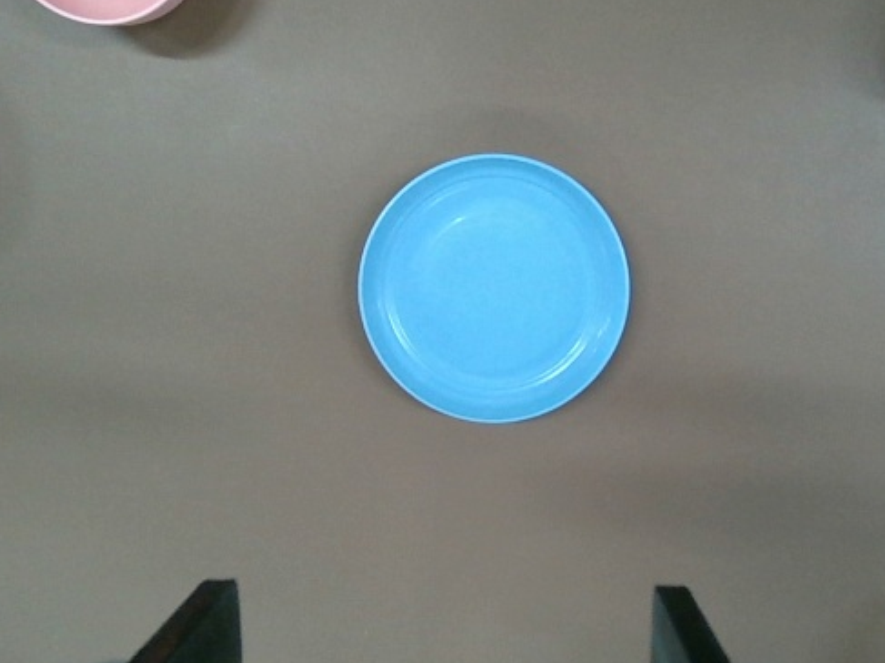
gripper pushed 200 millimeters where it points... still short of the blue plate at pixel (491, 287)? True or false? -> true
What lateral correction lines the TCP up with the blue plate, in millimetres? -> right: 9 millimeters
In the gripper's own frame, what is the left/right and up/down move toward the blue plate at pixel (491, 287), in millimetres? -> right: 9 millimeters; up: 60 millimeters
